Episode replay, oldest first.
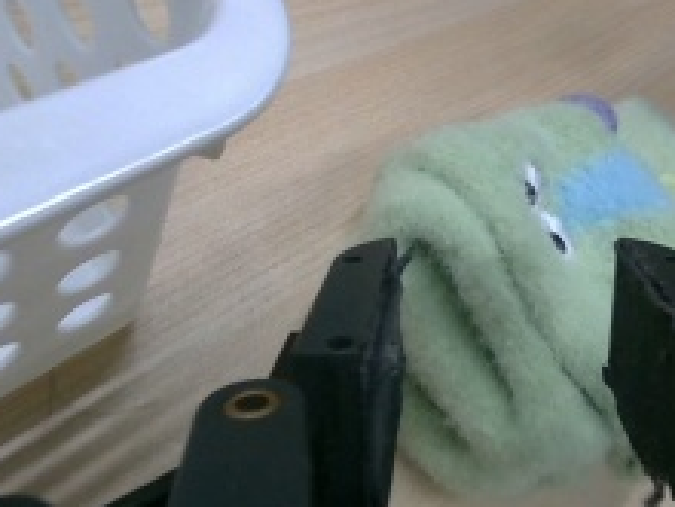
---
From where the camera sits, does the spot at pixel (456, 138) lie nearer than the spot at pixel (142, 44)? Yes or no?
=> No
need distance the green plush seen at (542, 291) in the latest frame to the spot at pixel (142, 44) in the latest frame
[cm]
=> 7.4 cm
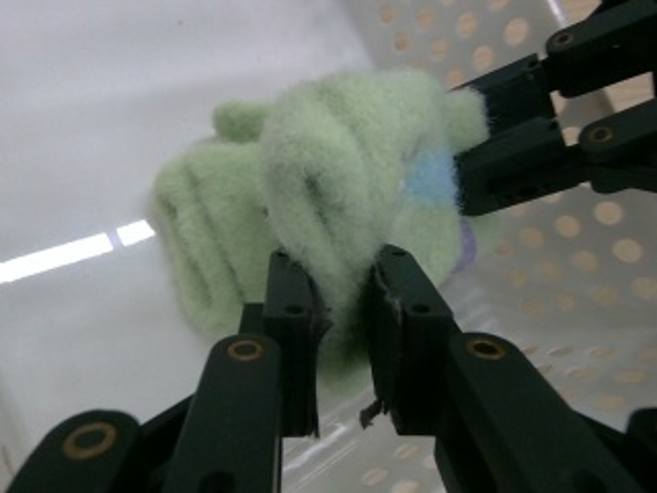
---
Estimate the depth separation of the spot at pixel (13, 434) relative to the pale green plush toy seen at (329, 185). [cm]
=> 3.3 cm
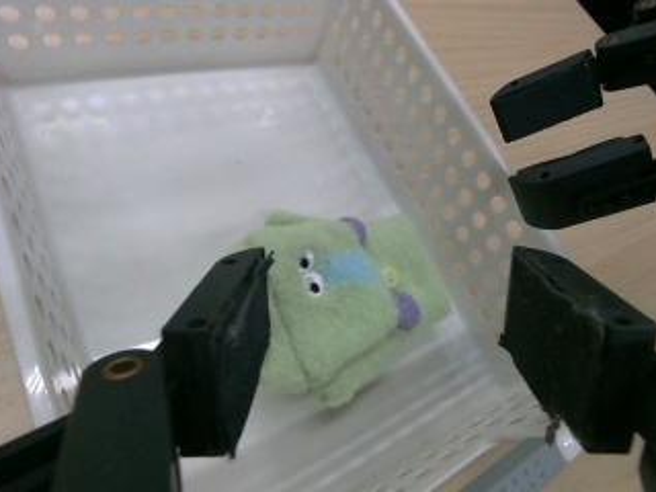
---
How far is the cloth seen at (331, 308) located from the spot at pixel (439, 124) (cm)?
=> 12.0 cm
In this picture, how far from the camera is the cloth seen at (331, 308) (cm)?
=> 18.9 cm
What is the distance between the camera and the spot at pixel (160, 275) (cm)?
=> 21.9 cm
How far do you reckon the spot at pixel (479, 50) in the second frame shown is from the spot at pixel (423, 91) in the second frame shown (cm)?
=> 9.2 cm
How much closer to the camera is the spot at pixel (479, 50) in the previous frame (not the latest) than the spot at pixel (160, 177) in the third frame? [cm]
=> 5.8 cm
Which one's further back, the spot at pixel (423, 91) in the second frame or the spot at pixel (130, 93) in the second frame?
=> The spot at pixel (130, 93) in the second frame
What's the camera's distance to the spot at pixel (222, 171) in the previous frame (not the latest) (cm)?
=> 12.5 cm
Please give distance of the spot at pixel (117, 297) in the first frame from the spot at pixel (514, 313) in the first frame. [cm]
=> 6.8 cm
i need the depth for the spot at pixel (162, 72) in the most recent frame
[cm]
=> 27.4 cm
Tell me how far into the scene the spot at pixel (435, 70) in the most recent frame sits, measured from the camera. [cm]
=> 23.0 cm
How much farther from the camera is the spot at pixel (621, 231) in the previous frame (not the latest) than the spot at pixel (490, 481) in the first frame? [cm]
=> 4.1 cm
